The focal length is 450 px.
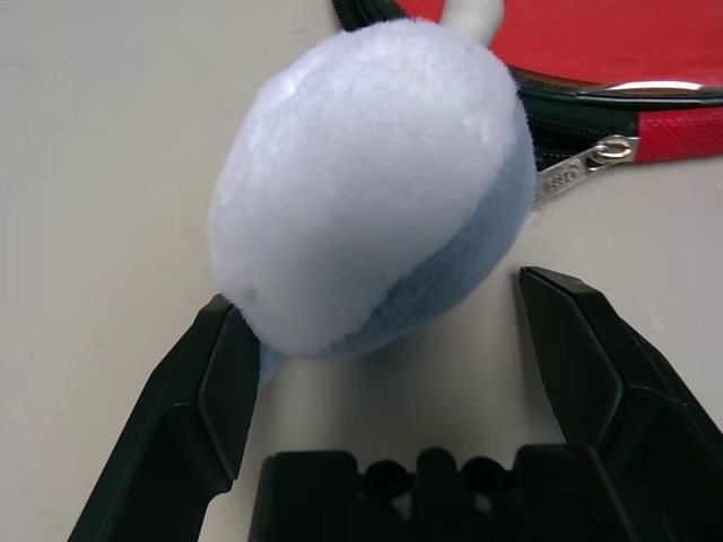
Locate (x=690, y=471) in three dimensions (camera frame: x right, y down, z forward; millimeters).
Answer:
(48, 29, 65)

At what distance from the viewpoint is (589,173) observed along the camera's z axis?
129 mm

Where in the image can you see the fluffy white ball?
[362,202]

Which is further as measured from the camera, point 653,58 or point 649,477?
point 653,58

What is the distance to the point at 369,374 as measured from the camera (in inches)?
5.03

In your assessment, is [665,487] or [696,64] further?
[696,64]

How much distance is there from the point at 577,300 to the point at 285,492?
7.0 centimetres

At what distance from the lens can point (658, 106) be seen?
123 millimetres

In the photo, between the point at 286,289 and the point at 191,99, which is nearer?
the point at 286,289

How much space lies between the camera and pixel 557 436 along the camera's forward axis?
113 mm

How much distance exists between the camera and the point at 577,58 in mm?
136

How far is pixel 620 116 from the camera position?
124 millimetres

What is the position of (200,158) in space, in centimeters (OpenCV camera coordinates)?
(-5.7, -4.1, 15.9)

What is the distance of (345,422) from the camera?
12.5 cm

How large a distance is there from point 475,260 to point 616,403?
3.9 centimetres

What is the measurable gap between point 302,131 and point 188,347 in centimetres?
4.8

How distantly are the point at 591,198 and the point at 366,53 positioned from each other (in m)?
0.080

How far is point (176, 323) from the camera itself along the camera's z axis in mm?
143
